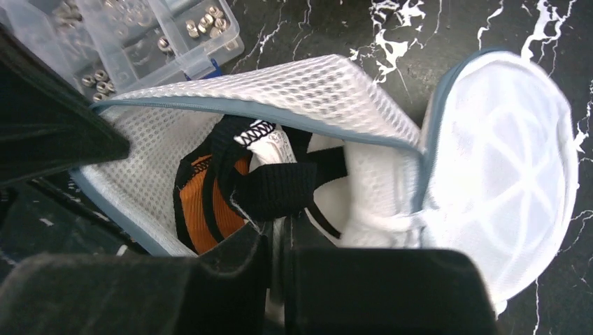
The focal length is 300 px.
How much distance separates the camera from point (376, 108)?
about 13.9 centimetres
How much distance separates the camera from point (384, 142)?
about 13.5 centimetres
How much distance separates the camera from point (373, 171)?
about 14.8 centimetres
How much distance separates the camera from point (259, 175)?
about 11.2 centimetres
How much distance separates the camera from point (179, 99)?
about 13.3 centimetres
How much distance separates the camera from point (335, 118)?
about 13.0 centimetres
